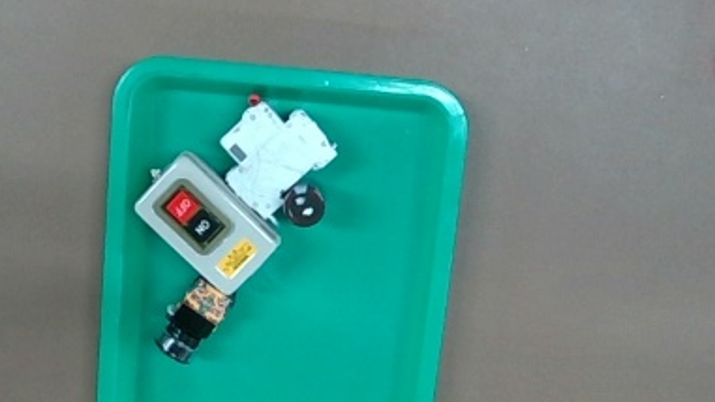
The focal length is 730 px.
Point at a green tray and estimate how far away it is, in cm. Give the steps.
Pixel: (306, 397)
Edge pixels: (106, 261), (447, 293)
Apparent size = √((447 − 106)² + (293 − 261)²) = 342 px
Actual size ≈ 26.2 cm
Distance = focal length × actual size / apparent size = 730 × 26.2 / 342 = 55.9 cm
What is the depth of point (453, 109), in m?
0.54
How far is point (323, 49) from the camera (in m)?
0.56
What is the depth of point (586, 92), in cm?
55.7
